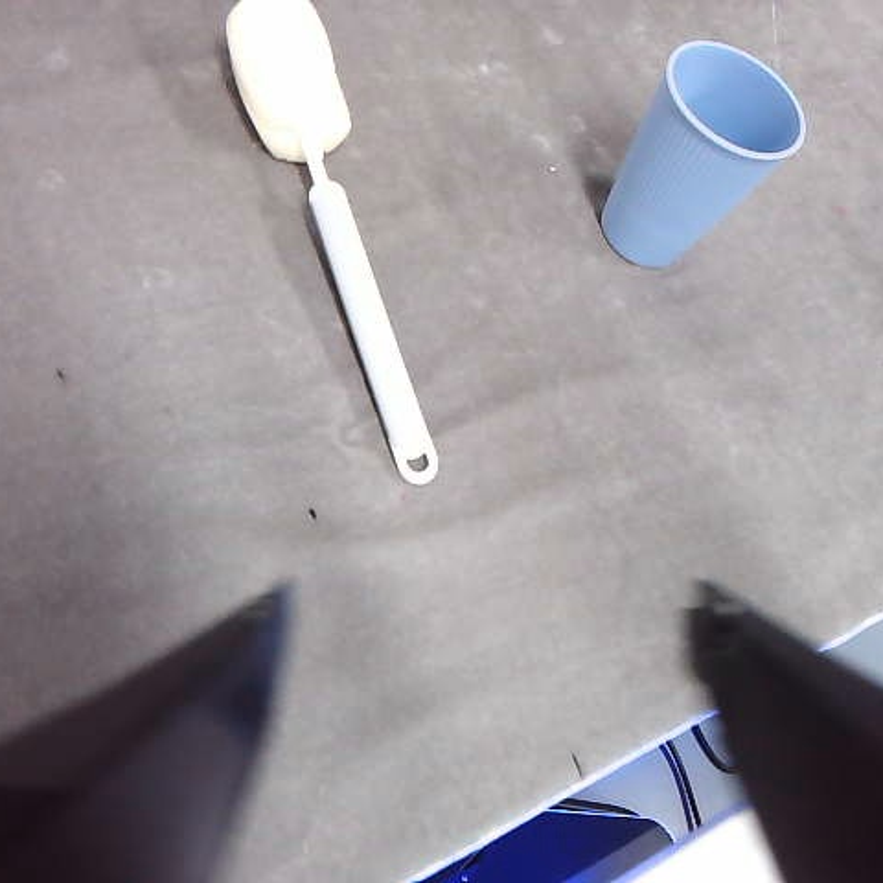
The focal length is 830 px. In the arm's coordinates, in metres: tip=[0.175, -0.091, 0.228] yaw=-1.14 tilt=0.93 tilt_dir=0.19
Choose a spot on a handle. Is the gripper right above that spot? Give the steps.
Handle: at (387, 372)
Where the gripper would land: (317, 802)
Offset right in the picture ≈ 0.011 m
Offset up in the picture ≈ 0.185 m
Picture right, in the arm's axes = (cos(yaw), sin(yaw)) = (cos(-1.14), sin(-1.14)) = (0.418, -0.909)
Picture up, in the arm's axes = (-sin(yaw), cos(yaw)) = (0.909, 0.418)
Move = offset right × picture right + offset up × picture up = 0.011 × (0.418, -0.909) + 0.185 × (0.909, 0.418) = (0.173, 0.067) m
Target = tip + move = (0.175, -0.091) + (0.173, 0.067) = (0.348, -0.024) m
Length of the move = √(0.173² + 0.067²) = 0.186 m
Lined up (within 0.02 m)? 0.186 ≥ 0.02, so no
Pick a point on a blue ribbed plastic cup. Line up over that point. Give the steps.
Blue ribbed plastic cup: at (709, 138)
Where the gripper would land: (317, 802)
Offset right in the picture ≈ 0.150 m
Offset up in the picture ≈ 0.294 m
Picture right, in the arm's axes = (cos(yaw), sin(yaw)) = (cos(-1.14), sin(-1.14)) = (0.418, -0.909)
Picture up, in the arm's axes = (-sin(yaw), cos(yaw)) = (0.909, 0.418)
Move = offset right × picture right + offset up × picture up = 0.150 × (0.418, -0.909) + 0.294 × (0.909, 0.418) = (0.330, -0.013) m
Target = tip + move = (0.175, -0.091) + (0.330, -0.013) = (0.505, -0.104) m
Length of the move = √(0.330² + (-0.013)²) = 0.330 m
Lined up already (within 0.02 m)? 0.330 ≥ 0.02, so no
